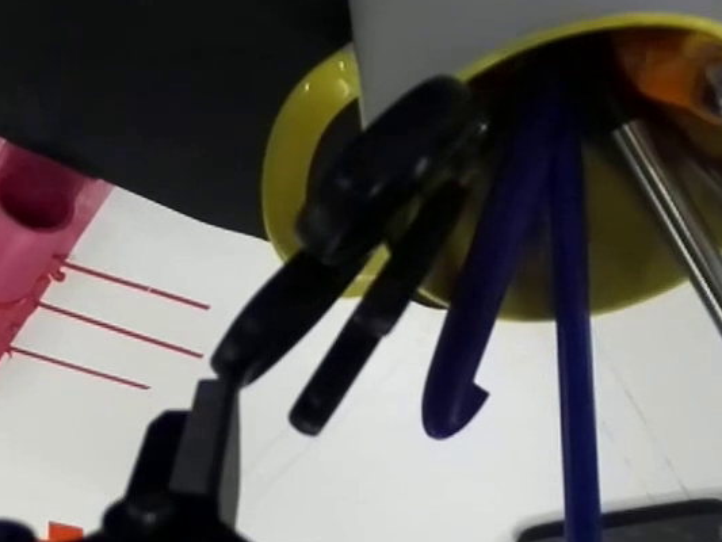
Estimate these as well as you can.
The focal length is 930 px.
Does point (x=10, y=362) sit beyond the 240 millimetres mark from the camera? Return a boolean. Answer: True
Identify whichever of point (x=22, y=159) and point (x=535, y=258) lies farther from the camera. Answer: Point (x=22, y=159).
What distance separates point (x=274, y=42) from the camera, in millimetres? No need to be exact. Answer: 267 millimetres.
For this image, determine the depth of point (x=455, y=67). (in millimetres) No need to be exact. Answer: 163 millimetres.
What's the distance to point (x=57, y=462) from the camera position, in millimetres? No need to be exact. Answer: 440 millimetres.
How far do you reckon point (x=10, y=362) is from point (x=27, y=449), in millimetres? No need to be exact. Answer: 70 millimetres.
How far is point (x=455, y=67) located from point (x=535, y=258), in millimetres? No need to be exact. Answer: 66 millimetres.
